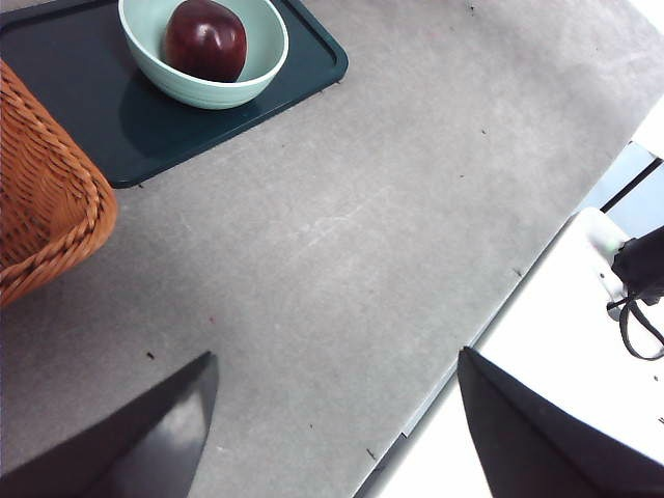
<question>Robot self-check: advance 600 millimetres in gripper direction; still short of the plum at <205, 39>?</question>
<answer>No</answer>
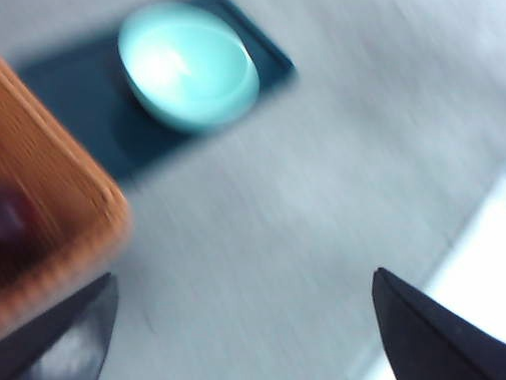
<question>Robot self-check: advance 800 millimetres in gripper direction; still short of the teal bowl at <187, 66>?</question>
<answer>No</answer>
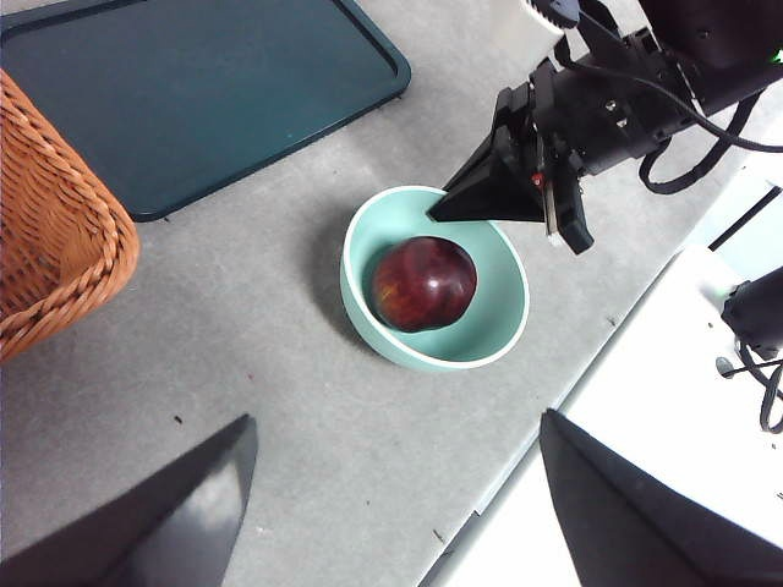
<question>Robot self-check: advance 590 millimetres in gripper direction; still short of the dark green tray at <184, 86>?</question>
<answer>No</answer>
